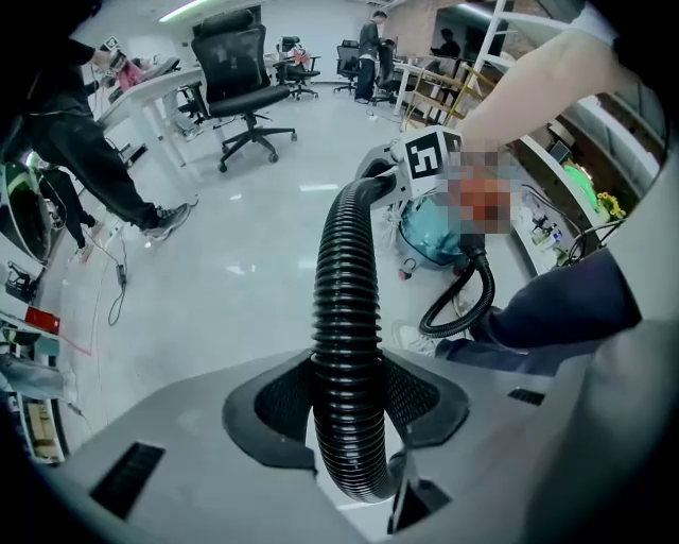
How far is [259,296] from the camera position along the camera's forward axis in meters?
0.576

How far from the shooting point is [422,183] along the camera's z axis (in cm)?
19.2

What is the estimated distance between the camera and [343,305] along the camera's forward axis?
0.093 m

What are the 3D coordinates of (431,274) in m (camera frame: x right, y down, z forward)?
(0.391, 0.017, 0.670)

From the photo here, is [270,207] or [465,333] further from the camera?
[270,207]

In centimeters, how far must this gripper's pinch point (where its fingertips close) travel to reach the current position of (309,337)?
47.9

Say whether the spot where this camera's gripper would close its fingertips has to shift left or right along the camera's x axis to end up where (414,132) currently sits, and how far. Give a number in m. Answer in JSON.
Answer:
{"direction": "right", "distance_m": 0.085}

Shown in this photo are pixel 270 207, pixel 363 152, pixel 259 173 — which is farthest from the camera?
pixel 363 152

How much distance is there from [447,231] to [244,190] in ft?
3.457

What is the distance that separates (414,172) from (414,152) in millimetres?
28

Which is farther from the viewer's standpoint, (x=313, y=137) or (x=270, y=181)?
(x=313, y=137)

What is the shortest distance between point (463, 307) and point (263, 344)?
0.835 meters

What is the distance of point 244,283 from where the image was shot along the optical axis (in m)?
0.593

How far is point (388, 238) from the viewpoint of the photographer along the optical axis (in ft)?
2.416

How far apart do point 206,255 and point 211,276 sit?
0.426 feet

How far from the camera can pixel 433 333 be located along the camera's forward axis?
0.418 metres

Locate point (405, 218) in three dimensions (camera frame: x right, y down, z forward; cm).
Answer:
(24.0, -20.3, 58.5)

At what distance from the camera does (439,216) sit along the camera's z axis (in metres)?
0.448

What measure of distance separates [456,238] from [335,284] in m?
0.529

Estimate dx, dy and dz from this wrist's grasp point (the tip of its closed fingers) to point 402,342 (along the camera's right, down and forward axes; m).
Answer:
(0.210, 0.214, 0.439)

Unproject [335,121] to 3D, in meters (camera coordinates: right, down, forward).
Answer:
(-0.088, -1.616, 1.372)

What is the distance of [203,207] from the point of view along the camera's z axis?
0.749m

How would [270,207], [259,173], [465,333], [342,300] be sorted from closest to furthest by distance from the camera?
1. [342,300]
2. [465,333]
3. [270,207]
4. [259,173]

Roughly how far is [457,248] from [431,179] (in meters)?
0.423

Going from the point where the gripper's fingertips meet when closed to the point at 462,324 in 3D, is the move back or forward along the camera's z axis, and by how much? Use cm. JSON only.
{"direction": "forward", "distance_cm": 24.4}

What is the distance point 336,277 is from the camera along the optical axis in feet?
0.320

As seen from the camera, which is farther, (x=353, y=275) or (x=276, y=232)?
(x=276, y=232)
